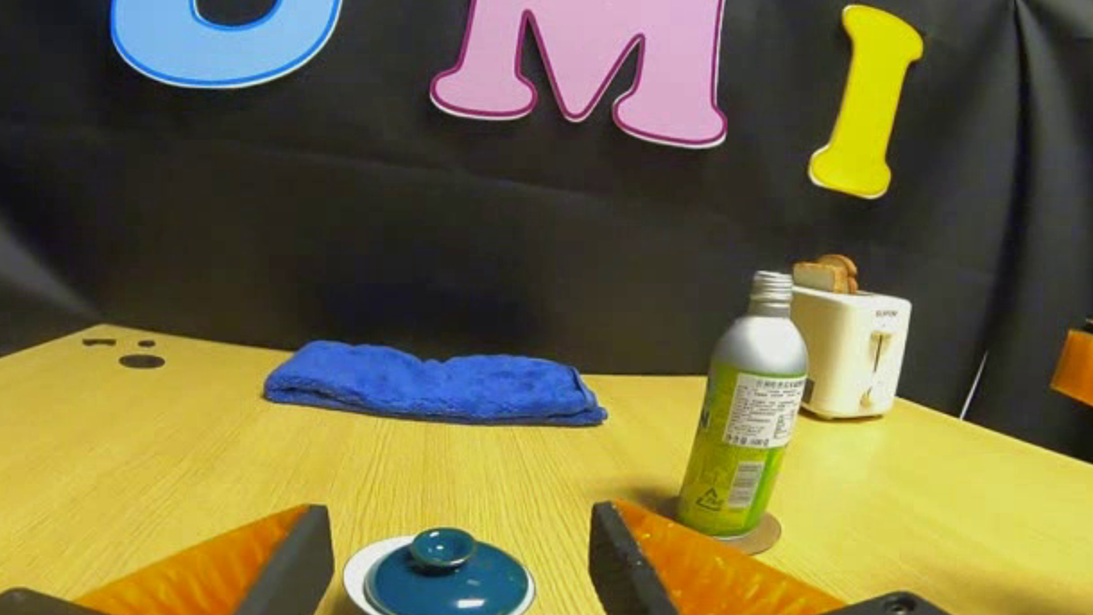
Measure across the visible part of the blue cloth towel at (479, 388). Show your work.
Real size ≈ 34.2 cm
Opposite edges: (272, 372), (596, 397)
Size in the image = √((596 − 272)² + (397 − 372)²) = 325 px
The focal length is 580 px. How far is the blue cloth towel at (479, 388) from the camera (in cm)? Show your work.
Depth = focal length × real size ÷ size in the image = 580 × 34.2 ÷ 325 = 61.0 cm
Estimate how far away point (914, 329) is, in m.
0.767
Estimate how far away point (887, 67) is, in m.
0.674
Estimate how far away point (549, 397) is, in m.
0.586
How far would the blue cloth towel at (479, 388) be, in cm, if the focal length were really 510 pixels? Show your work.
Depth = focal length × real size ÷ size in the image = 510 × 34.2 ÷ 325 = 53.7 cm
